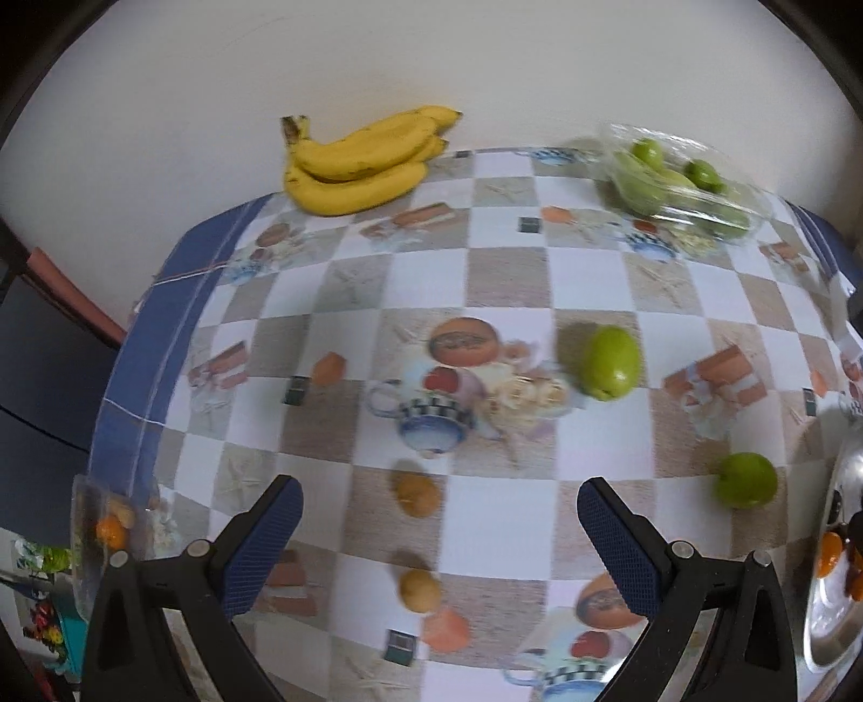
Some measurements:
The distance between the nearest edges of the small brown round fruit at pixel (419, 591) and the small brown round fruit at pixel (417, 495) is 3cm.
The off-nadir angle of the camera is 31 degrees.
